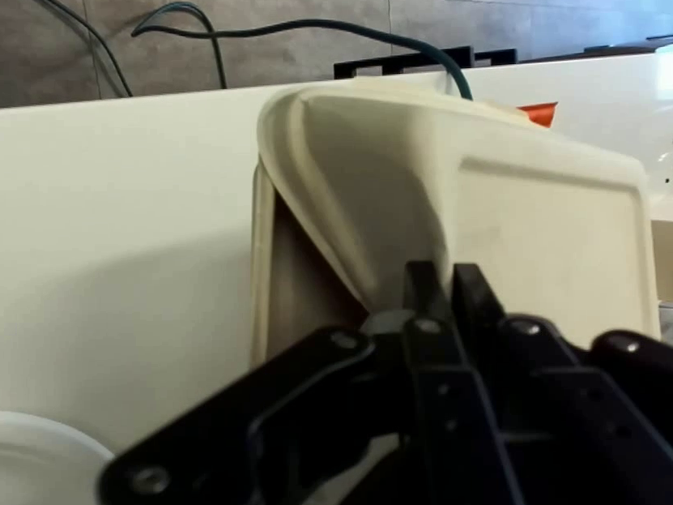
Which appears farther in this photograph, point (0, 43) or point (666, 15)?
point (666, 15)

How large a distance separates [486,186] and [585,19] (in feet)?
9.13

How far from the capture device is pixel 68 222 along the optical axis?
0.901 ft

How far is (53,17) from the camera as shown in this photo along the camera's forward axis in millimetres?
1007

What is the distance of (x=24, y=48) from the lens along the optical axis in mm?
982

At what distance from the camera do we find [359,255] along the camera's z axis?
0.17 meters

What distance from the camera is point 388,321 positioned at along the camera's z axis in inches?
6.03

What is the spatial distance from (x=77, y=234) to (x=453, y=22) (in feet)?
5.91

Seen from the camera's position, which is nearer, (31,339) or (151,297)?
(31,339)

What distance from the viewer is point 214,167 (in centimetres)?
33.0

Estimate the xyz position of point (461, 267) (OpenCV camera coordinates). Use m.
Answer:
(0.034, 0.004, 0.164)

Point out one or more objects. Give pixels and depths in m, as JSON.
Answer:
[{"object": "white table", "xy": [12, 214], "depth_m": 0.256}, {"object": "container", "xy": [507, 223], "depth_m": 0.192}]

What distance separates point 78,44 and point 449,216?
3.470 feet

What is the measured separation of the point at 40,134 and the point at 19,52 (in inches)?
34.11

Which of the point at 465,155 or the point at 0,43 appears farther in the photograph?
the point at 0,43

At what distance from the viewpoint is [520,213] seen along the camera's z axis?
0.643 feet

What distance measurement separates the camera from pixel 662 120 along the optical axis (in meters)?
0.92

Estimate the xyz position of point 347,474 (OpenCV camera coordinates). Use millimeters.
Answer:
(2, 45, 122)
